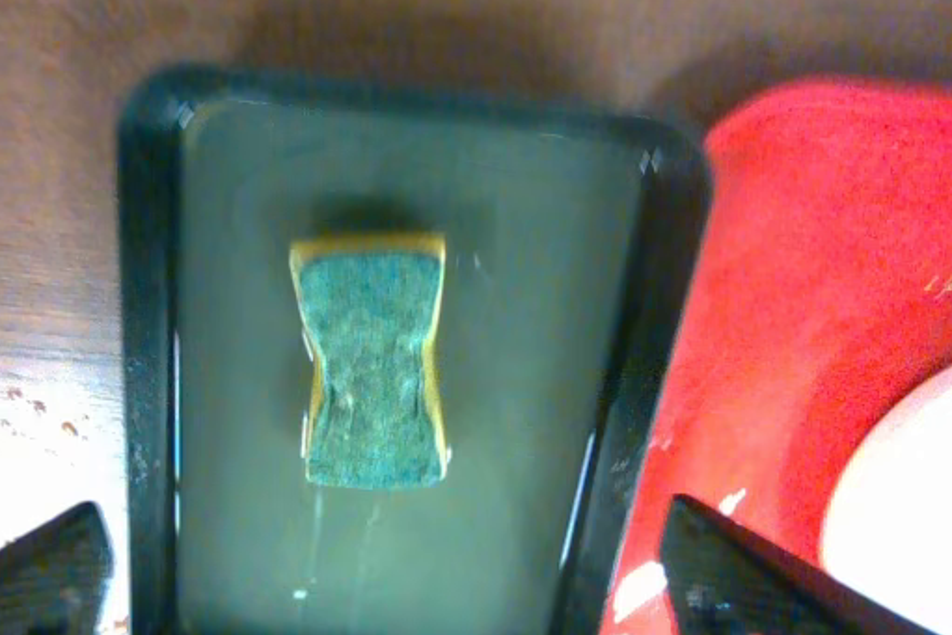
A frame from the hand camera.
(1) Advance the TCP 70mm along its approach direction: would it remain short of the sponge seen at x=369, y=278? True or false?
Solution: true
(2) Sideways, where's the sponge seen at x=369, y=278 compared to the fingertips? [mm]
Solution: About 6mm to the left.
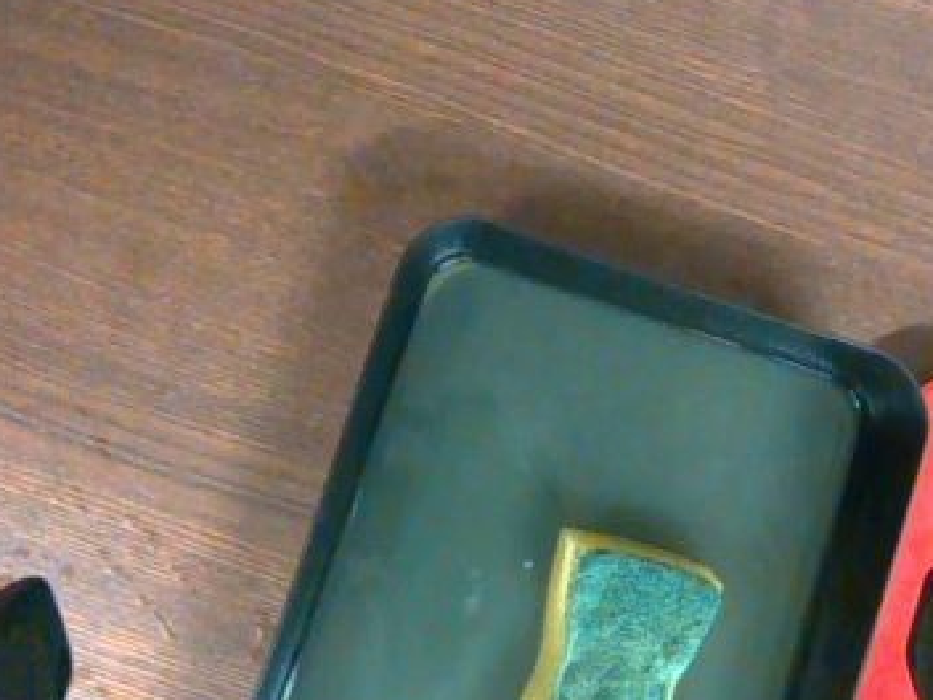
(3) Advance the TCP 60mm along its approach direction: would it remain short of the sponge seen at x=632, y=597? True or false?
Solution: true
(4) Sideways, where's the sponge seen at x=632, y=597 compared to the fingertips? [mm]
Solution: About 47mm to the right.
